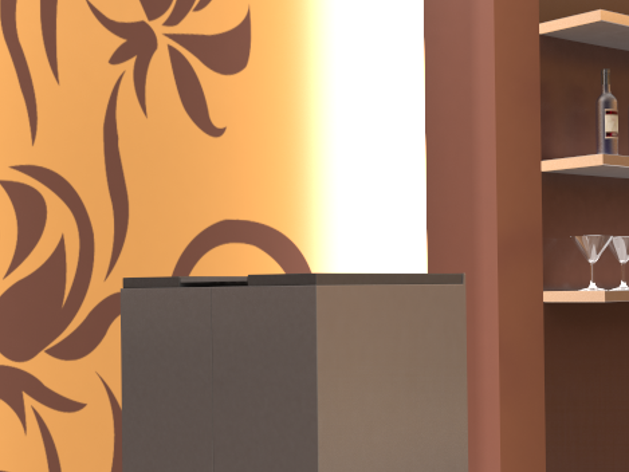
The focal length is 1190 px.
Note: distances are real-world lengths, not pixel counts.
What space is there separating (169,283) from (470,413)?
152 inches

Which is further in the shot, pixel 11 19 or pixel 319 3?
pixel 319 3

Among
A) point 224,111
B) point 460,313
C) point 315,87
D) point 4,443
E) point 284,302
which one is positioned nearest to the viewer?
point 284,302

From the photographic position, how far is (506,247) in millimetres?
3932

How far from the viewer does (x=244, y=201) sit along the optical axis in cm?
392

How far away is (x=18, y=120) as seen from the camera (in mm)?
3331

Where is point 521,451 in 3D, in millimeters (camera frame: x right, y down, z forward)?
(679, 708, 3859)

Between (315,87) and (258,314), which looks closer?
(258,314)

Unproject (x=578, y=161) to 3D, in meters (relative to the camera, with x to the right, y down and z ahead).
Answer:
(0.83, -0.23, 3.70)

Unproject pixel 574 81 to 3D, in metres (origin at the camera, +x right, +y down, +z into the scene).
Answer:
(0.87, -0.52, 3.93)

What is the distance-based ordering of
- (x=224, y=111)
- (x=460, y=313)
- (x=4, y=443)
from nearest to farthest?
(x=460, y=313), (x=4, y=443), (x=224, y=111)

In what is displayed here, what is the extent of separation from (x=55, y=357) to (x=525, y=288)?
151 cm

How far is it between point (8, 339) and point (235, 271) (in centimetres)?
85

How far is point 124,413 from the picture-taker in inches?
49.2

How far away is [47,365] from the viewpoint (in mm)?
3361

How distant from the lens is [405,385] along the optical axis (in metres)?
1.18

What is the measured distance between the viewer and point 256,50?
13.1ft

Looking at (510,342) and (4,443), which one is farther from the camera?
(510,342)

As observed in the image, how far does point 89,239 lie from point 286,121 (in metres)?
0.90

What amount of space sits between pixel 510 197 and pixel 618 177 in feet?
1.39

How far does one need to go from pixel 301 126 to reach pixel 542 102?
84 cm

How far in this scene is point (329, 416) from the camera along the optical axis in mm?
1089

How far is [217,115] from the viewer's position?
3850 mm
